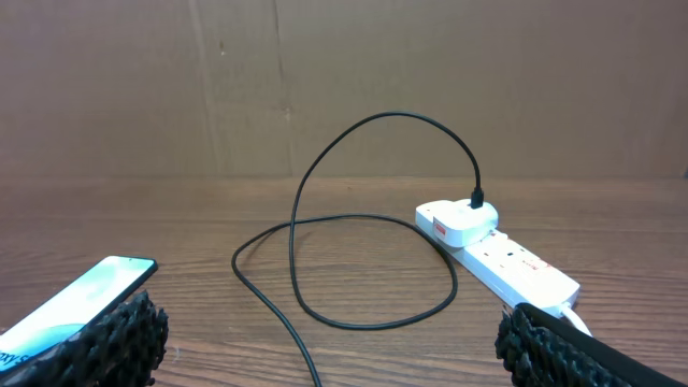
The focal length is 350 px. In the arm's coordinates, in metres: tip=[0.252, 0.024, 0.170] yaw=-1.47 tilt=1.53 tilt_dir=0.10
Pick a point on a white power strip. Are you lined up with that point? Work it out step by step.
White power strip: pixel (521, 278)
Where the gripper would land if lowered vertically: below the image
Gap right in the image ≈ 0.165 m
Gap up in the image ≈ 0.193 m
Image right, in the arm's axes = (cos(yaw), sin(yaw)) = (cos(-1.47), sin(-1.47)) = (0.101, -0.995)
Image up, in the arm's axes = (-sin(yaw), cos(yaw)) = (0.995, 0.101)
Move = gap right × image right + gap up × image up = 0.165 × (0.101, -0.995) + 0.193 × (0.995, 0.101) = (0.209, -0.145) m
New position = tip + move = (0.252, 0.024) + (0.209, -0.145) = (0.461, -0.121) m
Length of the move = √(0.209² + (-0.145)²) = 0.254 m
Lined up (within 0.02 m)? 0.254 ≥ 0.02, so no
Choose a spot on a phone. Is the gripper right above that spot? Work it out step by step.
Phone: pixel (91, 296)
Where the gripper would land if lowered vertically: below the image
Gap right in the image ≈ -0.275 m
Gap up in the image ≈ 0.208 m
Image right, in the arm's axes = (cos(yaw), sin(yaw)) = (cos(-1.47), sin(-1.47)) = (0.101, -0.995)
Image up, in the arm's axes = (-sin(yaw), cos(yaw)) = (0.995, 0.101)
Move = gap right × image right + gap up × image up = -0.275 × (0.101, -0.995) + 0.208 × (0.995, 0.101) = (0.179, 0.295) m
New position = tip + move = (0.252, 0.024) + (0.179, 0.295) = (0.431, 0.319) m
Length of the move = √(0.179² + 0.295²) = 0.345 m
Lined up (within 0.02 m)? 0.345 ≥ 0.02, so no
